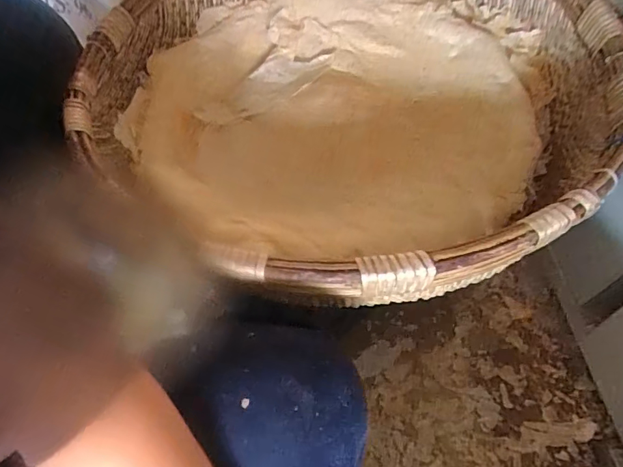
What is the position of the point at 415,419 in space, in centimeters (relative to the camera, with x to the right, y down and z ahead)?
(17.0, 30.7, 76.3)

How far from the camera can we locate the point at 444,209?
567 mm

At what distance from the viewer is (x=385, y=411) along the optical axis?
77.0 centimetres

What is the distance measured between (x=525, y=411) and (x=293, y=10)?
798 mm

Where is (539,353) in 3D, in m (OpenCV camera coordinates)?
(0.398, 0.211, 0.824)

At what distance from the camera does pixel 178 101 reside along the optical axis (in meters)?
0.740

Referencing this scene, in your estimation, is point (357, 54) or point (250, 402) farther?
point (357, 54)

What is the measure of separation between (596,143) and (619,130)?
1.59 inches

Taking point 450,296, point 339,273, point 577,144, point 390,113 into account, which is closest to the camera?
point 339,273

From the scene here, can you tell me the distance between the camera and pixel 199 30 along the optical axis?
840 mm

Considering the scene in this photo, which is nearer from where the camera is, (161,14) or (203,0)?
(161,14)

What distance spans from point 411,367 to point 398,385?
0.043 metres

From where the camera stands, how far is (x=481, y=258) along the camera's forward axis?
0.395 meters

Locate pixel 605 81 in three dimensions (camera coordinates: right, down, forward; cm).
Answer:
(36.4, -18.9, 59.1)

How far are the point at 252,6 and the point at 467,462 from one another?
2.859ft

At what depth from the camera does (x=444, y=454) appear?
73.4 cm

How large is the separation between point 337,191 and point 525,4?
42.1 cm

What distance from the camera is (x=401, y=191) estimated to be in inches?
24.05

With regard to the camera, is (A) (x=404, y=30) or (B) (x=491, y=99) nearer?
(B) (x=491, y=99)

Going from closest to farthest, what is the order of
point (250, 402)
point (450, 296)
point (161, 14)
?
1. point (250, 402)
2. point (161, 14)
3. point (450, 296)

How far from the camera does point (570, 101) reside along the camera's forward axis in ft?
2.132

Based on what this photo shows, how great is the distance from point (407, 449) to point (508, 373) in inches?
8.82

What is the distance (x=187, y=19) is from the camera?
821 mm
